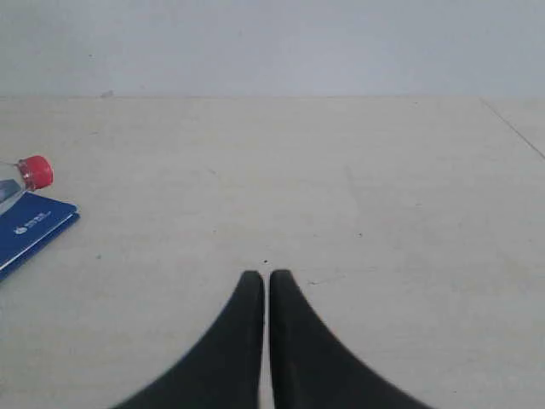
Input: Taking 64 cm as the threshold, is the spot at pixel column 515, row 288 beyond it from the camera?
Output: No.
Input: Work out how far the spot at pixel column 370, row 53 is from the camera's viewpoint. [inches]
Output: Somewhere near 24.8 in.
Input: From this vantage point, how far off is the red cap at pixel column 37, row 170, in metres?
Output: Depth: 0.413 m.
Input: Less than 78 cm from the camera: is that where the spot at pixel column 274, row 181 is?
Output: Yes.
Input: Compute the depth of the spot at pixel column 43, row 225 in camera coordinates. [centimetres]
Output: It's 38.8 cm away.
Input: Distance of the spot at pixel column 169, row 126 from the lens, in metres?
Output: It's 0.583 m away.
